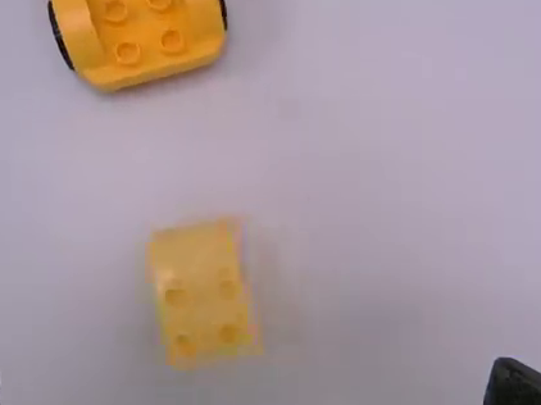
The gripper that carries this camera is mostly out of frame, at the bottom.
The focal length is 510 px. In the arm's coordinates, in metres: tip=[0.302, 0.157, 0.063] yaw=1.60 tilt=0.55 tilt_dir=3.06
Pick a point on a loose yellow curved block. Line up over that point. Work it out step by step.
Loose yellow curved block: pixel (201, 292)
Where the gripper would land: (228, 331)
Offset right in the image ≈ -0.010 m
Offset up in the image ≈ 0.013 m
Image right, in the arm's axes = (cos(yaw), sin(yaw)) = (cos(1.60), sin(1.60)) = (-0.029, 1.000)
Image up, in the arm's axes = (-sin(yaw), cos(yaw)) = (-1.000, -0.029)
Move = offset right × image right + offset up × image up = -0.010 × (-0.029, 1.000) + 0.013 × (-1.000, -0.029) = (-0.013, -0.010) m
Goal = tip + move = (0.302, 0.157) + (-0.013, -0.010) = (0.289, 0.147) m
Distance to move = √((-0.013)² + (-0.010)²) = 0.016 m
Lined up already (within 0.02 m)? 0.016 < 0.02, so yes
